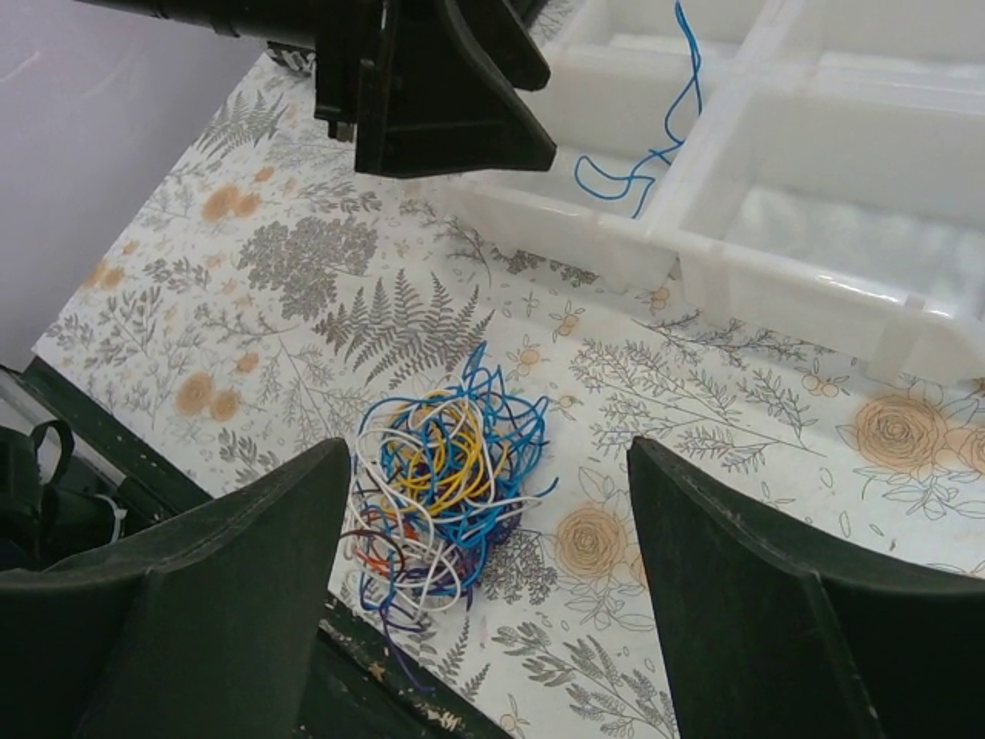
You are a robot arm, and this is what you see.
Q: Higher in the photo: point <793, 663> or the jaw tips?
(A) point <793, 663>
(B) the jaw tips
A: (B) the jaw tips
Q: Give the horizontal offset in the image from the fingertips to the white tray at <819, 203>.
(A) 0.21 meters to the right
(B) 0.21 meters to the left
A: (A) 0.21 meters to the right
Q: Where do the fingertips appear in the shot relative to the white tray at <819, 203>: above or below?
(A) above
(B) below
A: (B) below
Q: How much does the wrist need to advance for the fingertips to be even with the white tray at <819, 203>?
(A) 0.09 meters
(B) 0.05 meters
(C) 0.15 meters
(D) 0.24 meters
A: (D) 0.24 meters
